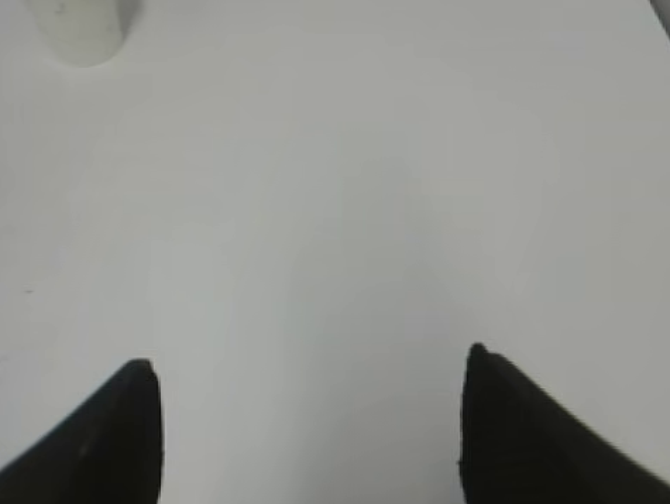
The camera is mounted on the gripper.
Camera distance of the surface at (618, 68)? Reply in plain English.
Roughly 50.6 centimetres from the viewpoint.

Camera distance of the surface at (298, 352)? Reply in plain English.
Roughly 37.6 centimetres from the viewpoint.

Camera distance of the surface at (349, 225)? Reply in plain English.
Roughly 42.5 centimetres from the viewpoint.

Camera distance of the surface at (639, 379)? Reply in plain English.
Roughly 36.7 centimetres from the viewpoint.

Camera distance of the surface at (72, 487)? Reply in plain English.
Roughly 8.2 centimetres from the viewpoint.

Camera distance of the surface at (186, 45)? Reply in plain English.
Roughly 52.3 centimetres from the viewpoint.

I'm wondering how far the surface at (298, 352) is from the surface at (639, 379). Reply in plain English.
17.9 centimetres or so.

